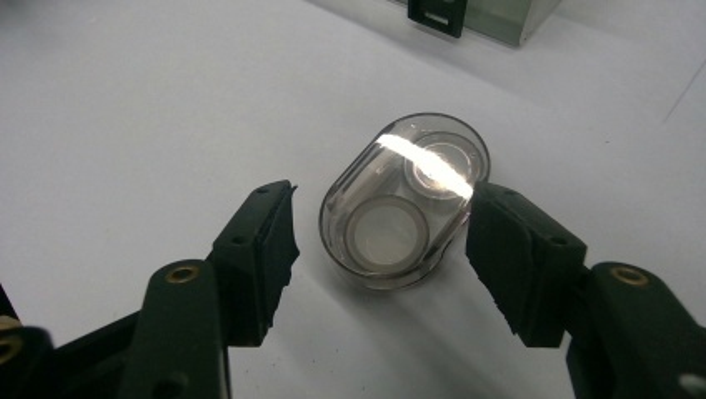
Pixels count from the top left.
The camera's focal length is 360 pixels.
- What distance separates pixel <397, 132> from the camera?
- approx. 109 mm
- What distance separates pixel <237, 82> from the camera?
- approx. 178 mm
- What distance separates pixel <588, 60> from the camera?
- approx. 147 mm
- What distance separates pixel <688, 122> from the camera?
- approx. 128 mm
